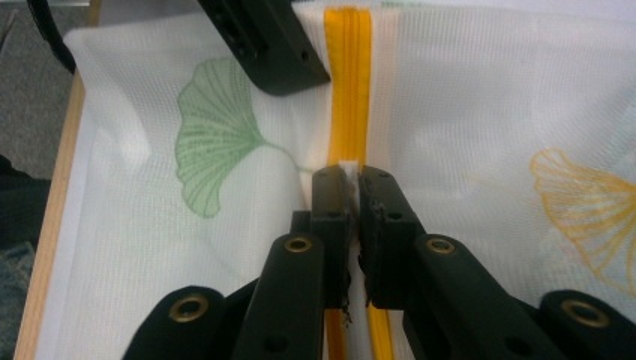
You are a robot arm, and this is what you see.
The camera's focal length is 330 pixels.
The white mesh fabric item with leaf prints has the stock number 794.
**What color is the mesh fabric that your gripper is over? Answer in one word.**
White

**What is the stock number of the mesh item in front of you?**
The stock number of the mesh item is 794.

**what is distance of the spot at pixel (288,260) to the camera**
The spot at pixel (288,260) is at a depth of 2.6 inches.

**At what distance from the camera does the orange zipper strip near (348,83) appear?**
Seen from the camera, the orange zipper strip near (348,83) lies at a depth of 4.4 inches.

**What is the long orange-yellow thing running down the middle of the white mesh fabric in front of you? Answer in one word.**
Zipper

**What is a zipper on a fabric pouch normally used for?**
It is used to open and close the pouch.

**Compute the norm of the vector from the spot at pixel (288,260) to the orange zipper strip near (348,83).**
The distance from the spot at pixel (288,260) to the orange zipper strip near (348,83) is 2.7 inches.

